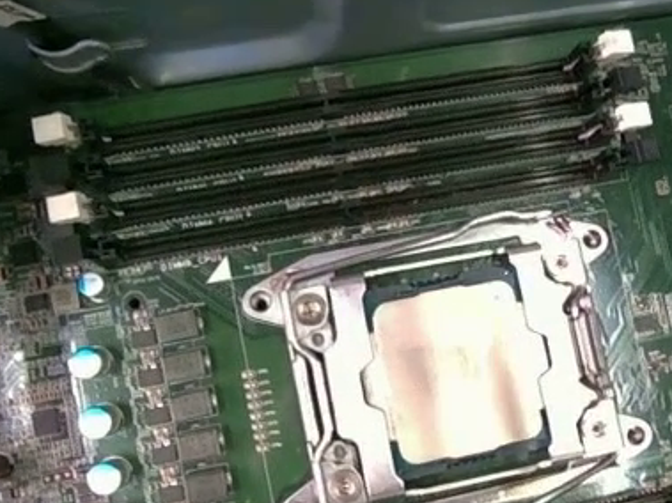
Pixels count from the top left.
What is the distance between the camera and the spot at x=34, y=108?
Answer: about 19.6 centimetres
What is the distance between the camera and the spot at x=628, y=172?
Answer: about 20.0 centimetres
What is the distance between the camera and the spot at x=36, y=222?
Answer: about 19.0 centimetres
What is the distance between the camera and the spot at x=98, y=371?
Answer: about 17.7 centimetres
